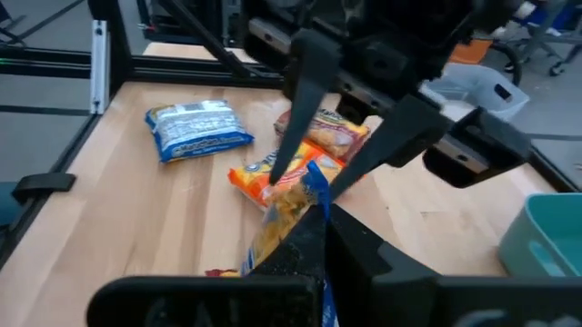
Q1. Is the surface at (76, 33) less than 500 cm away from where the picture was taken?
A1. yes

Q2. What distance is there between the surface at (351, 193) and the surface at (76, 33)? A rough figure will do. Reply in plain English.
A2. Close to 301 cm.

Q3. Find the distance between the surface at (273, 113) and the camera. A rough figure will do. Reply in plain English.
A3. Close to 52 cm.

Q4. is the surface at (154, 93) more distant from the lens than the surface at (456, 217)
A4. yes

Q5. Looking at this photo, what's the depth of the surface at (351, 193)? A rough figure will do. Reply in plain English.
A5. It's roughly 41 cm from the lens.

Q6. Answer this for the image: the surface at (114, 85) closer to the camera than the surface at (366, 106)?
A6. no

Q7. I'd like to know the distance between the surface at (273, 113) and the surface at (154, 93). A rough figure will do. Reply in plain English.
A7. 22 cm

